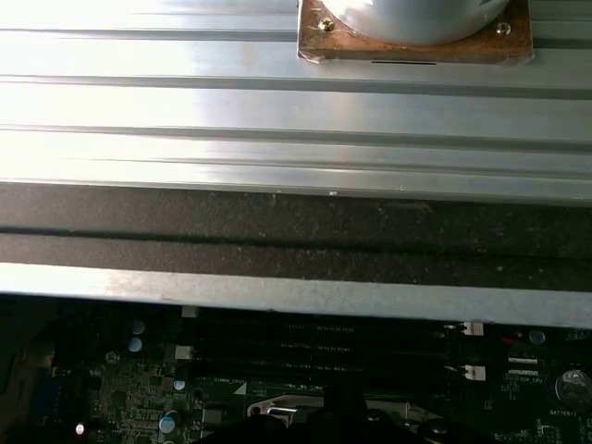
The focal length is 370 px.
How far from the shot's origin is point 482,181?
0.23 meters

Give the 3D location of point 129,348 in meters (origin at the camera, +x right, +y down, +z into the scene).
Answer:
(-0.087, 0.064, 0.192)

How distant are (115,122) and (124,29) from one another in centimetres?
7.7

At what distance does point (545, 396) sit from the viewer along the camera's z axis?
0.18m

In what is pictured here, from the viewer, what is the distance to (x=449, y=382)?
18.6 cm

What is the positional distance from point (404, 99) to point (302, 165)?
0.268 feet

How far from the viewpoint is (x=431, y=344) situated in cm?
19.0

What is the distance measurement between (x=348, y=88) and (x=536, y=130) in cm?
12.7

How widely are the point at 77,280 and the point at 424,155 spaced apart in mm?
222

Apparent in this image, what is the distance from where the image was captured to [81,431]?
0.18m

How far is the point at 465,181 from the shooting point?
234 mm

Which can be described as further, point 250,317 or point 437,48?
point 437,48

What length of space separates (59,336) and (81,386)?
1.24 inches

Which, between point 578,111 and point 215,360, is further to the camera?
point 578,111

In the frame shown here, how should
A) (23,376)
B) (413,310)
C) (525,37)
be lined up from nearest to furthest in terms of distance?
(413,310) < (23,376) < (525,37)

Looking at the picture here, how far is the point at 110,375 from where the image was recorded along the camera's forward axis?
0.641ft

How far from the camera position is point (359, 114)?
0.24 metres

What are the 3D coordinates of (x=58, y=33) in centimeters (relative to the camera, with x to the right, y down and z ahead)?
(-17.8, -14.6, 27.2)

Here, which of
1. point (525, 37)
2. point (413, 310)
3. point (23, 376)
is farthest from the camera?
point (525, 37)

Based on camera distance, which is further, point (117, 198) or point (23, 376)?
point (23, 376)

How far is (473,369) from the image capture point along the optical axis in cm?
18.5

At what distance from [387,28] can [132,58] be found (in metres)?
0.18

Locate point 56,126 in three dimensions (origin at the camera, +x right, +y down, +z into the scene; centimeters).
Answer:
(-16.8, -7.1, 25.5)
